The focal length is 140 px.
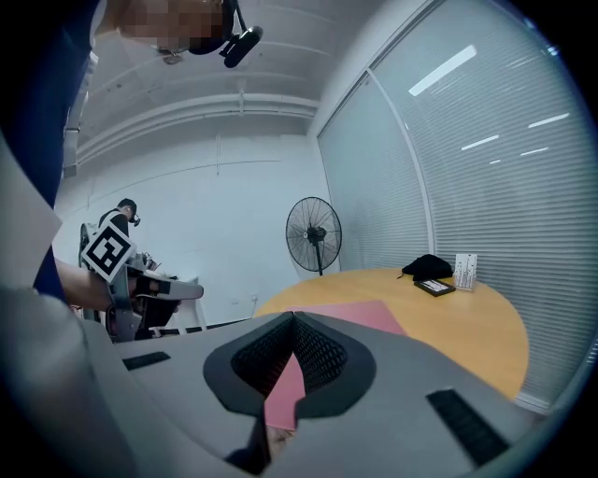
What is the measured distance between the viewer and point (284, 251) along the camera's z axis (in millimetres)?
1679

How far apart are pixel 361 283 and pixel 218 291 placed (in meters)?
1.521

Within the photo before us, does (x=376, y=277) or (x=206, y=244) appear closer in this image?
(x=376, y=277)

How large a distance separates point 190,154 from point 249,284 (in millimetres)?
1840

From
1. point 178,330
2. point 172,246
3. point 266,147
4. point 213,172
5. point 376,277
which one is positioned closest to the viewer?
point 376,277

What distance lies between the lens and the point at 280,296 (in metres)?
0.684

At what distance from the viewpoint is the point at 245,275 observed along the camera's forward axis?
1557 mm

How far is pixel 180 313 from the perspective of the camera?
1.301 meters

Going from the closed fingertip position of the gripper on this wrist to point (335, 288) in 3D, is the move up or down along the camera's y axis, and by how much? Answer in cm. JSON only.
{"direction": "down", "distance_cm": 17.1}

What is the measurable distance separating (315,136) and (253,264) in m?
1.820

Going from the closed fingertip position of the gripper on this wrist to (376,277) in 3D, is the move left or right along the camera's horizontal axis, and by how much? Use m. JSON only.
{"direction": "right", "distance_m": 0.441}

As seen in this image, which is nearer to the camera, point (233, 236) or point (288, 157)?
point (233, 236)

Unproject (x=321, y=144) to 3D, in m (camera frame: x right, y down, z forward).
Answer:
(0.308, -1.251, 1.540)

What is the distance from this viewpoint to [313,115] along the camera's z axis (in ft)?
4.917

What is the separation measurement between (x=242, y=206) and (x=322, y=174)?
3.468ft

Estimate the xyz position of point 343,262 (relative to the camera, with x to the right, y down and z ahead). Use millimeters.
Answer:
(534, 223, 1582)

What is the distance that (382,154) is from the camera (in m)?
0.849

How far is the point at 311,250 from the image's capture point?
148.4 centimetres

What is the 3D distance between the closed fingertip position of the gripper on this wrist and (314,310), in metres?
0.442

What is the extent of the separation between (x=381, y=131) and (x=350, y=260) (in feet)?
4.014

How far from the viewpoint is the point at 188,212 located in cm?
139.2

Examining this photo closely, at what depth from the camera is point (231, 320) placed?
1495mm

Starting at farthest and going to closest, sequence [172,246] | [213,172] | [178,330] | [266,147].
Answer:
[266,147], [213,172], [172,246], [178,330]

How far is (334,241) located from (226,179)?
144.4 centimetres

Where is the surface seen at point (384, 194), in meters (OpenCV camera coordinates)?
(0.656, -0.370, 0.931)

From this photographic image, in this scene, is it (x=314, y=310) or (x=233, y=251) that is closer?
(x=314, y=310)

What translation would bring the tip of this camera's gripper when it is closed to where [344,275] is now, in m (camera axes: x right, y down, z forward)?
(0.301, 0.149, 0.740)
